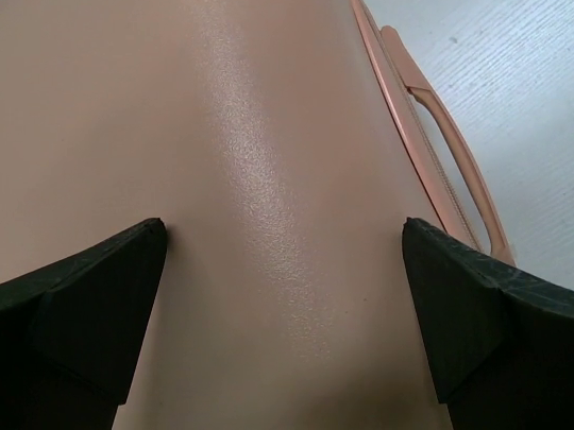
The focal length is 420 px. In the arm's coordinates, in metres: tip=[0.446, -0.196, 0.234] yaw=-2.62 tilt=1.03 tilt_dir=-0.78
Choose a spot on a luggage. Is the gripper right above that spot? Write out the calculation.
Luggage: pixel (195, 74)
Going straight down, the gripper lands at: (282, 226)
Offset right in the picture ≈ -0.036 m
Offset up in the picture ≈ 0.060 m
Picture right, in the arm's axes = (cos(yaw), sin(yaw)) = (cos(-2.62), sin(-2.62)) = (-0.867, -0.498)
Picture up, in the arm's axes = (-sin(yaw), cos(yaw)) = (0.498, -0.867)
Move = offset right × picture right + offset up × picture up = -0.036 × (-0.867, -0.498) + 0.060 × (0.498, -0.867) = (0.061, -0.034) m
Goal = tip + move = (0.446, -0.196) + (0.061, -0.034) = (0.507, -0.230) m
Length of the move = √(0.061² + (-0.034)²) = 0.070 m
Lined up (within 0.02 m)? 0.070 ≥ 0.02, so no
